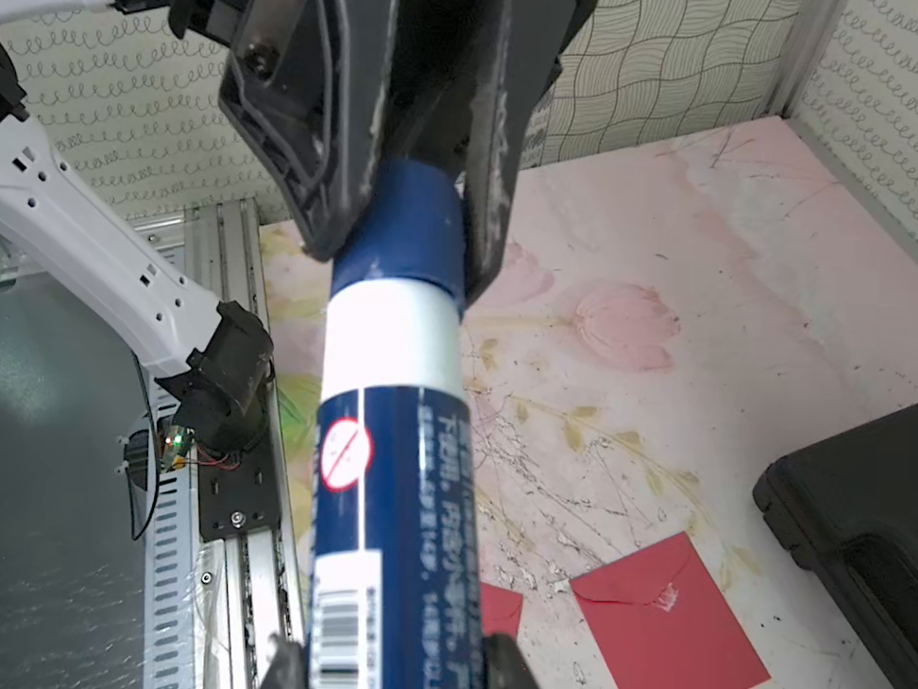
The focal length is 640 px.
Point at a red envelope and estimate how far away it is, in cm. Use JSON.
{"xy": [674, 643], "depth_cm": 49.0}
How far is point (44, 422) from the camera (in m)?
0.632
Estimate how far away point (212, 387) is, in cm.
49.8
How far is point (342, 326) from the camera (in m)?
0.102
